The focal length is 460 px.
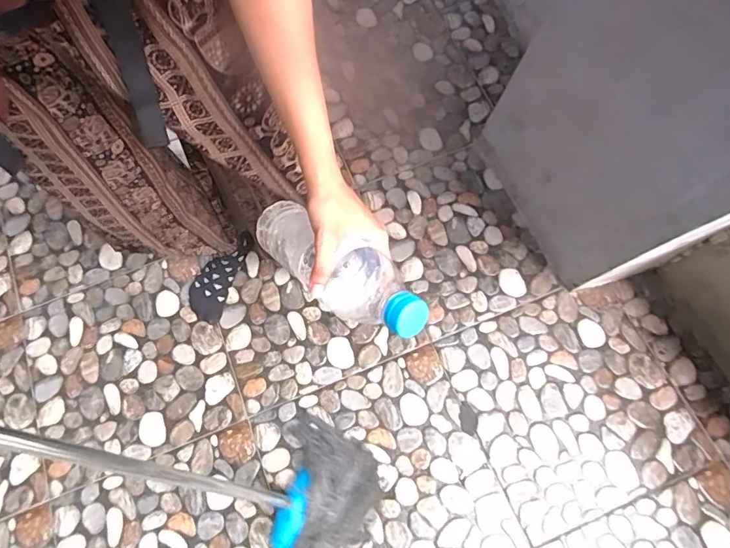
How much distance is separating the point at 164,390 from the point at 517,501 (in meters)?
0.70

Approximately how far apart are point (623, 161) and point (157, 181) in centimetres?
70.6

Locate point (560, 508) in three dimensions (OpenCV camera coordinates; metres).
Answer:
(0.345, 0.417, 0.849)

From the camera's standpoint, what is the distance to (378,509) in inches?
32.79

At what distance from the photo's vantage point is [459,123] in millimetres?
1167

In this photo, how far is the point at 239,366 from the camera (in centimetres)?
92.5

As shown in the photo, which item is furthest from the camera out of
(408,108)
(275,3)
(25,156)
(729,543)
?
(408,108)

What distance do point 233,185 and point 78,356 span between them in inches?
21.48

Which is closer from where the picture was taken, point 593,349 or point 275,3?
point 275,3

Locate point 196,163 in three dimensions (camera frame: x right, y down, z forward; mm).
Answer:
(-280, -183, 754)

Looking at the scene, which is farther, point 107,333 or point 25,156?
point 107,333

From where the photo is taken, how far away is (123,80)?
1.367 ft

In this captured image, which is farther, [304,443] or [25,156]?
[304,443]

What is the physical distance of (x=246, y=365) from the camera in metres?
0.93

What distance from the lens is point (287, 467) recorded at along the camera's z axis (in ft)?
2.81

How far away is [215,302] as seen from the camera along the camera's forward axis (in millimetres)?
949

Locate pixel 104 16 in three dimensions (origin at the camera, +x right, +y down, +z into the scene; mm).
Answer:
(-214, -212, 370)

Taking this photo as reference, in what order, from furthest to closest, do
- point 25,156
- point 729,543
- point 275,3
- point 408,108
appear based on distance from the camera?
point 408,108, point 729,543, point 25,156, point 275,3

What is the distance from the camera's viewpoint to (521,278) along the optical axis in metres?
1.01

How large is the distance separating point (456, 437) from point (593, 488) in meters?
0.25

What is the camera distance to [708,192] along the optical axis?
63.1 centimetres

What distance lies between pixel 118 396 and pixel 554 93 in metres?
1.00

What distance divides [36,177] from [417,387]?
0.71m
